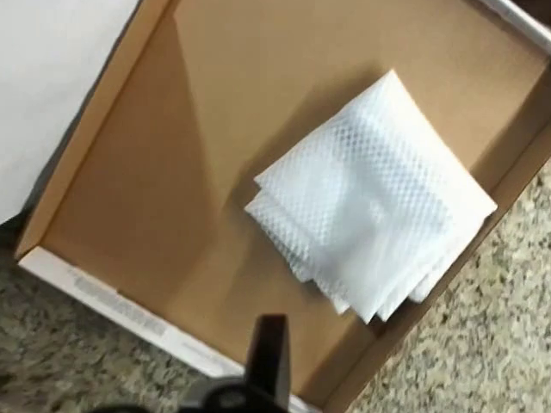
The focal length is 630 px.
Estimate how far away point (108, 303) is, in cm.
56.7
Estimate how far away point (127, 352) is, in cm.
61.0
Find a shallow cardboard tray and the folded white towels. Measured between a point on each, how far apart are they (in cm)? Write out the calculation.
Shallow cardboard tray: pixel (137, 141), depth ≈ 54.2 cm
Folded white towels: pixel (378, 200), depth ≈ 52.4 cm
Gap in the image plane ≈ 21.3 cm
Depth gap = 54.2 − 52.4 = 1.8 cm
Distance = √(gap in the image plane² + depth gap²) = √(21.3² + 1.8²) = 21.4 cm
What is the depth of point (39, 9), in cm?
34.1
